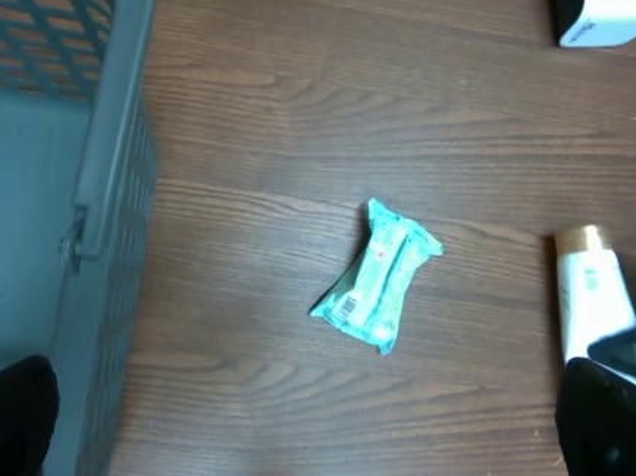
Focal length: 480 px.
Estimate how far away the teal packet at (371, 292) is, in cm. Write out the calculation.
Actual size ≈ 12.2 cm
Opposite edges: (349, 334), (409, 220)
Size in pixels = √((409 - 349)² + (334 - 220)²) = 129 px
Distance from the camera = focal length × actual size / size in pixels = 480 × 12.2 / 129 = 45.4 cm
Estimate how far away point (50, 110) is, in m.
0.46
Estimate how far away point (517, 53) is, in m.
0.52
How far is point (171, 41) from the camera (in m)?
0.48
